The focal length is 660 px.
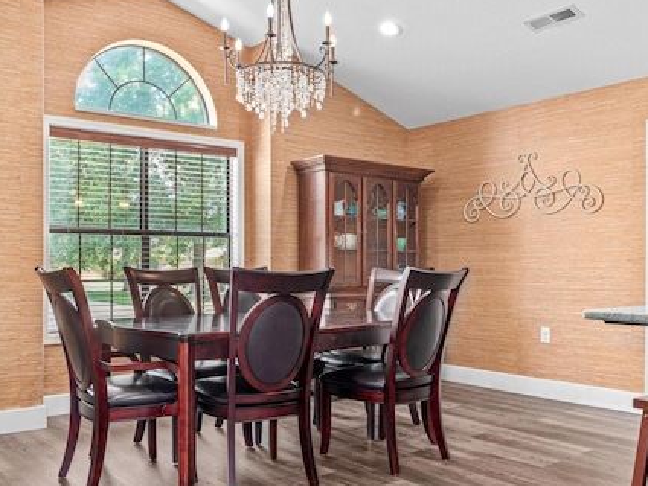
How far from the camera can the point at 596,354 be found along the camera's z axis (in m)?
4.92

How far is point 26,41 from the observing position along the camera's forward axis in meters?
4.08

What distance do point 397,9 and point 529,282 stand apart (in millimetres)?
2361

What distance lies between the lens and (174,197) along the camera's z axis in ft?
16.8

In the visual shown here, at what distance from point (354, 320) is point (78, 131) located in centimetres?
250

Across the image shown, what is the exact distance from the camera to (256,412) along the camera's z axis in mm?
2878

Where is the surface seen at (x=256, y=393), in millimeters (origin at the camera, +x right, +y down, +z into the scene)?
(-300, 675, 2913)

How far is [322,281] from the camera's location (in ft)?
9.47

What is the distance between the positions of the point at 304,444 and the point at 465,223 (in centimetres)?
335

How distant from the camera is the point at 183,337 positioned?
8.90 ft

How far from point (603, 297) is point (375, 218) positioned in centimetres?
184

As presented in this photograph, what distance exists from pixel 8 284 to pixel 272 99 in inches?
79.6

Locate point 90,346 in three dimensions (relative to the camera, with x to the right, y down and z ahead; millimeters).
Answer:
(-972, 432, 2687)

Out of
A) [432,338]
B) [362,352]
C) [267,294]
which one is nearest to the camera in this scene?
[267,294]

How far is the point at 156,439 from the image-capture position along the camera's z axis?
3592mm

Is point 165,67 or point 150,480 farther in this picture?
point 165,67

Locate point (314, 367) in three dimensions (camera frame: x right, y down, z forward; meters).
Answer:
(-0.05, 0.71, 3.71)

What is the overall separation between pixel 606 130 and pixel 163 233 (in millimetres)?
3368

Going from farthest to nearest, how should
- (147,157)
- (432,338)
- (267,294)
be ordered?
1. (147,157)
2. (432,338)
3. (267,294)

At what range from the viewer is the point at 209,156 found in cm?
532

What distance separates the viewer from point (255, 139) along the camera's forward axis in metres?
5.46

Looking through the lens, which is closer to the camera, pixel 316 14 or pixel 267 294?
pixel 267 294

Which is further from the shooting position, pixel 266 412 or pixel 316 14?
pixel 316 14
